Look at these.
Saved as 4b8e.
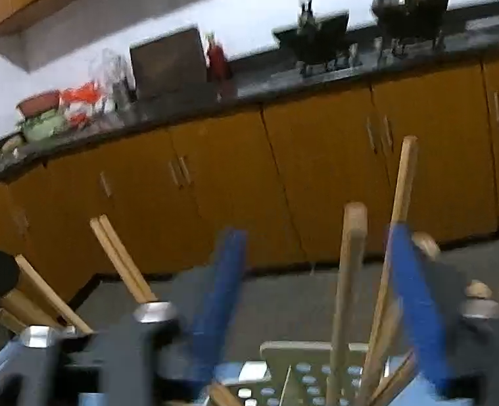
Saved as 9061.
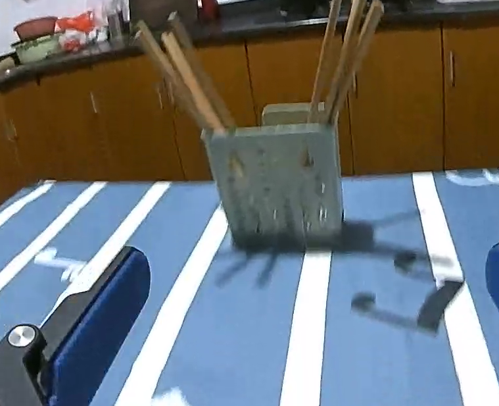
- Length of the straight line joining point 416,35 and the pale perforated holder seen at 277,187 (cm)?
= 120.2
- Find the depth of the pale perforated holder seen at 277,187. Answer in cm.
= 40.4
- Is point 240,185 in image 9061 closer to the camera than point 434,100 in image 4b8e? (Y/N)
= Y.
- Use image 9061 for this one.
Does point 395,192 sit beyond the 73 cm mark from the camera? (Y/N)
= N.
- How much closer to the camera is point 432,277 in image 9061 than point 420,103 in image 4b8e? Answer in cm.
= 82.1
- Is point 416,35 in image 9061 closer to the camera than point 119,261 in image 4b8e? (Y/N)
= N.
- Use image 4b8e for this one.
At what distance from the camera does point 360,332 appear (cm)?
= 123.3
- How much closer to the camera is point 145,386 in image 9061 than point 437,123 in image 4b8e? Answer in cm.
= 88.4
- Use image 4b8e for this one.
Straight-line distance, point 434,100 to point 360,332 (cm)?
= 78.6
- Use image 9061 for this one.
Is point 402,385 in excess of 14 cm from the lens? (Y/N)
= Y.
